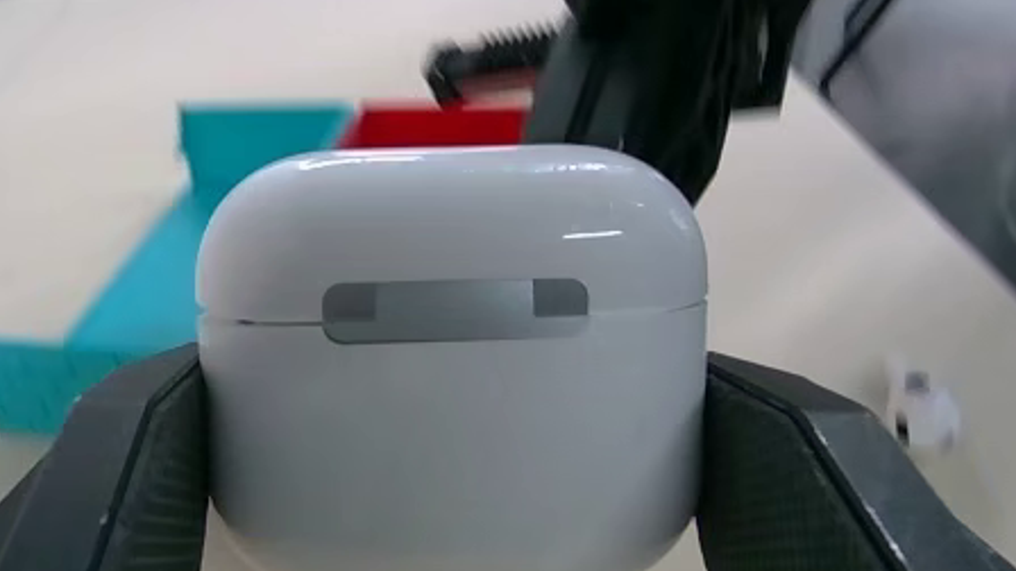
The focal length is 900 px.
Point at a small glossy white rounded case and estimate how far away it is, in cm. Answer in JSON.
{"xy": [452, 338], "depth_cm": 8.7}
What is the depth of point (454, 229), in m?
0.087
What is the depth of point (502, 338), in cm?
8.6
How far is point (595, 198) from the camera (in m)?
0.087
